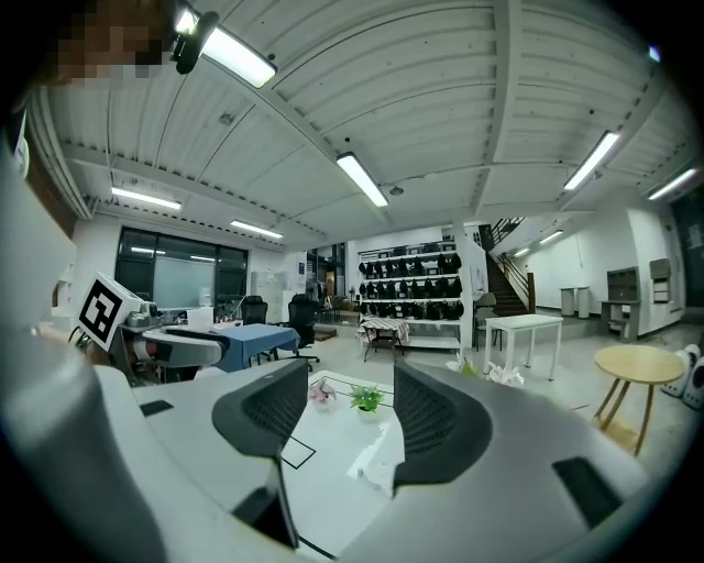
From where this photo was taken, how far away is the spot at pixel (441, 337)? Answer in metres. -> It's roughly 3.166 metres from the lens.
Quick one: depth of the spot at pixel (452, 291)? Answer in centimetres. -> Looks like 268.6 centimetres.
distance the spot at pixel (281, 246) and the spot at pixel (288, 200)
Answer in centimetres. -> ~260.9 centimetres
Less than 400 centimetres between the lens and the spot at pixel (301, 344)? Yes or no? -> yes
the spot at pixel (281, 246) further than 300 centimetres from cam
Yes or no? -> yes
